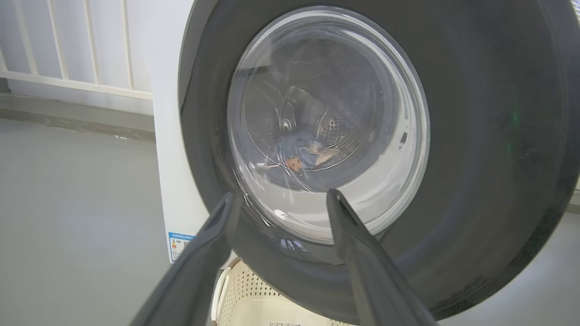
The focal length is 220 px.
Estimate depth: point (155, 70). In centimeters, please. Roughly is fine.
Approximately 35 centimeters.
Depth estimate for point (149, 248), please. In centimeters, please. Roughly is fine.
Approximately 61 centimeters.
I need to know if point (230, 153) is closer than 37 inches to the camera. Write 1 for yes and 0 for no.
1
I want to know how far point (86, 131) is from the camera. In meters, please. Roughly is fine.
Approximately 1.08 meters.
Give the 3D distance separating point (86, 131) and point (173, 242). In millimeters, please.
Approximately 982 millimeters.
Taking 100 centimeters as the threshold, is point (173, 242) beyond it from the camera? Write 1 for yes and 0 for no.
0
